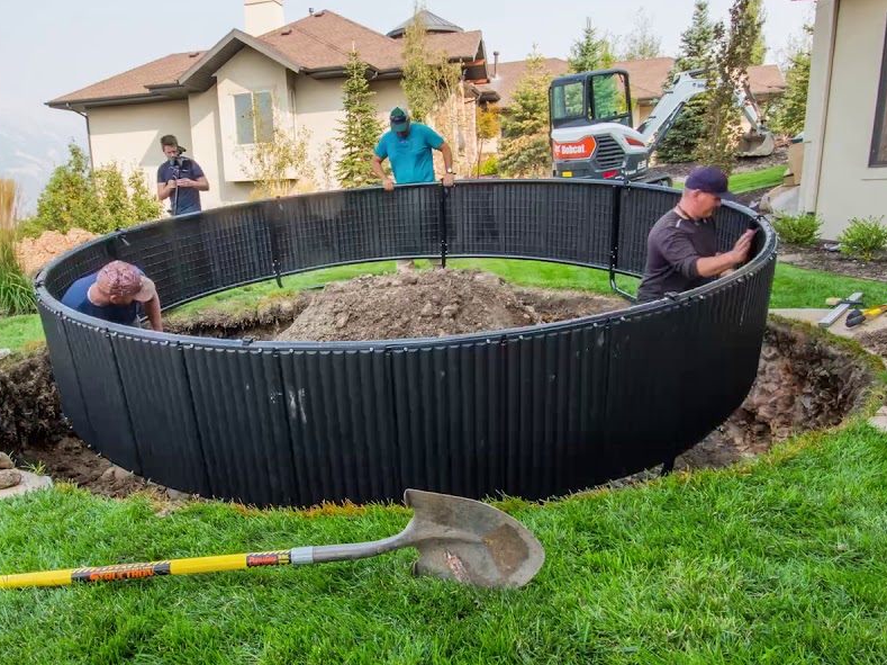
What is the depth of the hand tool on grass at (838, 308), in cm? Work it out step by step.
Edges: (817, 324), (864, 294)
True size ≈ 40.5 cm
Apparent size = √((864 − 817)² + (324 − 294)²) = 56 px
Focal length ≈ 670 px
Depth = focal length × true size / apparent size = 670 × 40.5 / 56 = 484.6 cm
